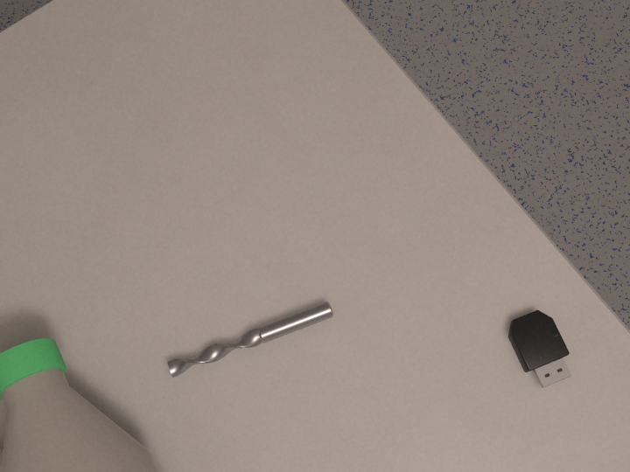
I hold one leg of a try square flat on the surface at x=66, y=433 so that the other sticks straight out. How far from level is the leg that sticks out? 55°.
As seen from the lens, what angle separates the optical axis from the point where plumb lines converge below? 17°.
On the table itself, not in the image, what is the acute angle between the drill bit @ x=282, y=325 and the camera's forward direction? 69°.
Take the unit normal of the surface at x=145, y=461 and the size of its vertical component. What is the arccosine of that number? 76°.
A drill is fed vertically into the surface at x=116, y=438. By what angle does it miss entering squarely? 67°.
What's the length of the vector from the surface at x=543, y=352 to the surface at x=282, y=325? 4.6 inches.
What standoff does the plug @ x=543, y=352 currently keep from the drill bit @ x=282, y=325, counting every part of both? 3.2 inches.
